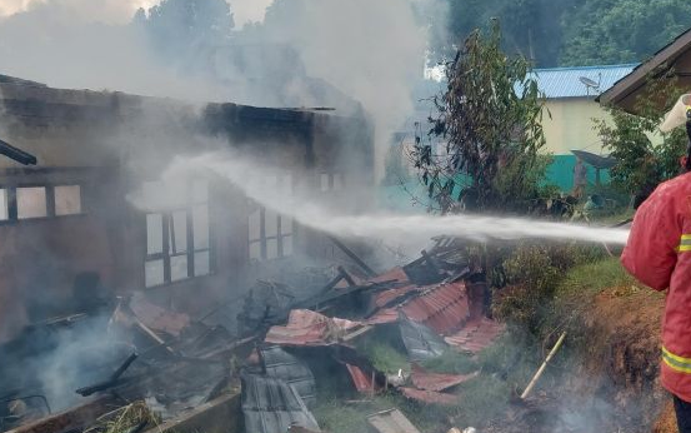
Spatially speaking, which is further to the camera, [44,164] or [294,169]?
[294,169]

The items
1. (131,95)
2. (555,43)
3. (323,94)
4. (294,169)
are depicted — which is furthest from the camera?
(555,43)

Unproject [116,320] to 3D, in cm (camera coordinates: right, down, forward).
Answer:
(-325, 150, 1111)

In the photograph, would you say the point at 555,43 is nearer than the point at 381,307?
No

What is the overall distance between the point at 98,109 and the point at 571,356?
7863mm

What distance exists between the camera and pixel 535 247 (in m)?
10.5

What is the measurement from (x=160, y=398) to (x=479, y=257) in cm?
539

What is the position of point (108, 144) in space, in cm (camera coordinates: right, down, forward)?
(-367, -110, 1228)

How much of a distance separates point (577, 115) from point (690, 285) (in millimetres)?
25712

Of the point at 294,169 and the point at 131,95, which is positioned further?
the point at 294,169

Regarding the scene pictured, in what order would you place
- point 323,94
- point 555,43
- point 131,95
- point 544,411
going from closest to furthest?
point 544,411, point 131,95, point 323,94, point 555,43

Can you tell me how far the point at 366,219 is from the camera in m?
19.6

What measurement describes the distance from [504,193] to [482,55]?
2.02 metres

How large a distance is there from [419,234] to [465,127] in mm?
7437

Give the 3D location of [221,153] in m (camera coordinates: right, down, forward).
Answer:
(-2.29, -1.17, 14.57)

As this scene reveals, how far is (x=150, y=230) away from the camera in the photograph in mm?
13280

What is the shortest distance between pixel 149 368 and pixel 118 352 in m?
0.94

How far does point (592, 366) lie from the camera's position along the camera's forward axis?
827 centimetres

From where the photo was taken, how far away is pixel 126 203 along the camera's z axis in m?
12.7

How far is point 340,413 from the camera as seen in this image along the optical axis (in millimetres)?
9233

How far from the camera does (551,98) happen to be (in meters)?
27.0

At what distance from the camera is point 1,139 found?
34.8 ft

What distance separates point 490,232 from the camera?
11.1 m
